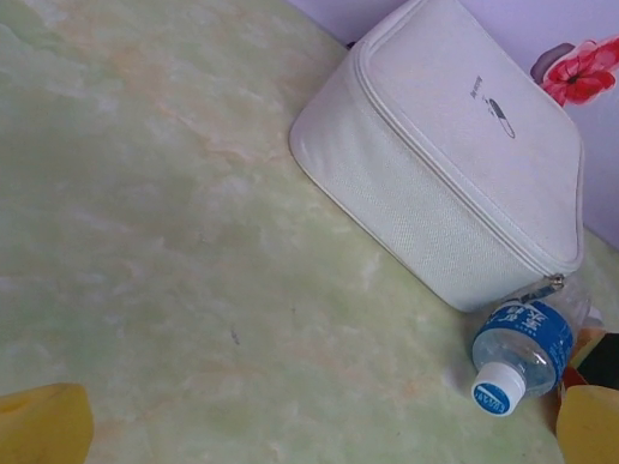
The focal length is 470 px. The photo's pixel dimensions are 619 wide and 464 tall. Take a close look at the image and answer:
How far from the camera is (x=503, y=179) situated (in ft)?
1.11

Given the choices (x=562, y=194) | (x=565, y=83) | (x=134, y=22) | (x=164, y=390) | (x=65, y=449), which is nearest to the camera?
(x=65, y=449)

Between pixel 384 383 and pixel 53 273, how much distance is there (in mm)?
208

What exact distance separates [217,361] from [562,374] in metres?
0.24

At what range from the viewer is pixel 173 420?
0.23 meters

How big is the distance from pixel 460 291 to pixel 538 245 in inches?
2.82

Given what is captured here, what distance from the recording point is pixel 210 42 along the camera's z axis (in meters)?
0.38

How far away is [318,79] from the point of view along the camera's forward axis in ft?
1.43

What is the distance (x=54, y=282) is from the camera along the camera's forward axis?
0.23 m

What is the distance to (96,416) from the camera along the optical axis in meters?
0.21

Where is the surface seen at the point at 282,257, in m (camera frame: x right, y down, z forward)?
(-0.018, 0.017, 0.313)

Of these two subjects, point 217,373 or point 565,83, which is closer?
point 217,373

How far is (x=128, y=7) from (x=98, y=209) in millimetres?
175

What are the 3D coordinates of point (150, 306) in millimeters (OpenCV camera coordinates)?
(-84, 39, 249)

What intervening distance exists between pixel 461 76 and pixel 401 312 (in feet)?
0.65

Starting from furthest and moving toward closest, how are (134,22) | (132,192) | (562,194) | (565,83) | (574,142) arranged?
(565,83) → (574,142) → (562,194) → (134,22) → (132,192)

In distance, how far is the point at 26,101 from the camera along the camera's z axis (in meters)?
0.27

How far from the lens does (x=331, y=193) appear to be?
36.1 centimetres

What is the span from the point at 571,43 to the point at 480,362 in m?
0.35

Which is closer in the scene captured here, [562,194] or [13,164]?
[13,164]

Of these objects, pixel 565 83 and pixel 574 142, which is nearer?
pixel 574 142

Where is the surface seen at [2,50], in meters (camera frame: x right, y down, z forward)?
(-0.176, -0.104, 0.272)

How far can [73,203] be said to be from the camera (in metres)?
0.25
